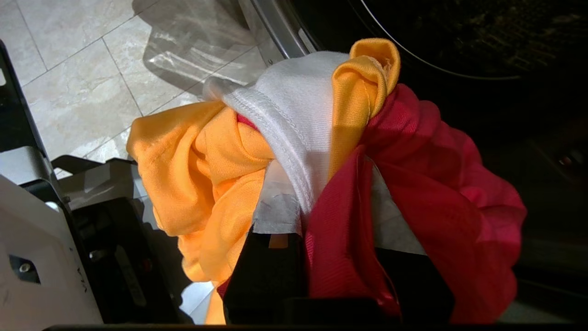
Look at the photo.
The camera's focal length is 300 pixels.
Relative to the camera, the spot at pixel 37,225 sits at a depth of 31.7 centimetres.
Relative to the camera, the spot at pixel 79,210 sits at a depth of 57.4 centimetres.
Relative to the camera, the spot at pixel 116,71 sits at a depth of 92.7 centimetres.
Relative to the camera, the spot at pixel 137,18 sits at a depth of 96.8 centimetres.
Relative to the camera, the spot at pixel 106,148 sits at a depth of 87.0 centimetres.
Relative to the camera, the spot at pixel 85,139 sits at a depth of 88.2 centimetres.
